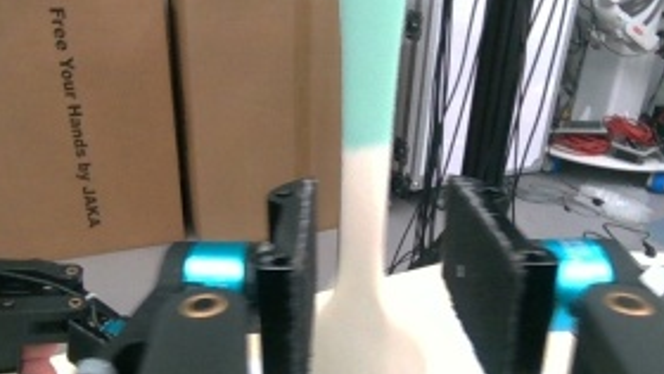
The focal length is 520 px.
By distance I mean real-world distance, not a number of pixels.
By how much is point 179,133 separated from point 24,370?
162.4 centimetres

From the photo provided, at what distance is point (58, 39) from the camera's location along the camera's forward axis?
1.504m

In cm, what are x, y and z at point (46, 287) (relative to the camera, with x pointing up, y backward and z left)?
(-4.4, -22.4, 12.6)

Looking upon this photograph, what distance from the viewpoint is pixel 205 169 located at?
1.725 m

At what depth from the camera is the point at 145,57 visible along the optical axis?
1615 millimetres

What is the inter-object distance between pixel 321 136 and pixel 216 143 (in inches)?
14.57

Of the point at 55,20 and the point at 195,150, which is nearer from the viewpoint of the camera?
the point at 55,20

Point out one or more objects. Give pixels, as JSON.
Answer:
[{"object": "spoon", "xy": [366, 311]}]

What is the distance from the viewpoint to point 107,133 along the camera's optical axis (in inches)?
64.85

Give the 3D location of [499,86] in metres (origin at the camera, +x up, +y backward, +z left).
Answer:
(0.241, -1.244, -0.401)

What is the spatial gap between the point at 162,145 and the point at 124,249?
40.4cm

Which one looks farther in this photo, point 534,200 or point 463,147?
point 534,200

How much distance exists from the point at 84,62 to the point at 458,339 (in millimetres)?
1465

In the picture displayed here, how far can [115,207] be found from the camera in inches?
68.45

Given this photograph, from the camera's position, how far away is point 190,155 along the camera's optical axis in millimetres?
1708

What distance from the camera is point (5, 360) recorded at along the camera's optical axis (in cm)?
21.7

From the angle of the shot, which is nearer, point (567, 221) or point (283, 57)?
point (283, 57)

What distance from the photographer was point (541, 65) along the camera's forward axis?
2.071 m
